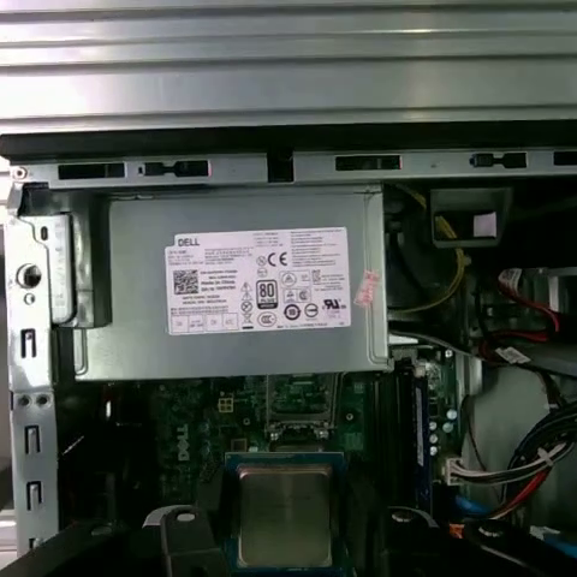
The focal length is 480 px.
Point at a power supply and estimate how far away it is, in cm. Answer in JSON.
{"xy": [233, 290], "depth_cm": 20.3}
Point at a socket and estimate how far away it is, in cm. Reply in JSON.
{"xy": [298, 416], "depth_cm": 34.1}
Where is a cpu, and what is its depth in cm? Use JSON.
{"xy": [286, 515], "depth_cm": 14.8}
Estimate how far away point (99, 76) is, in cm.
35.7
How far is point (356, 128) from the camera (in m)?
0.190
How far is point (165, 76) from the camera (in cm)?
35.8
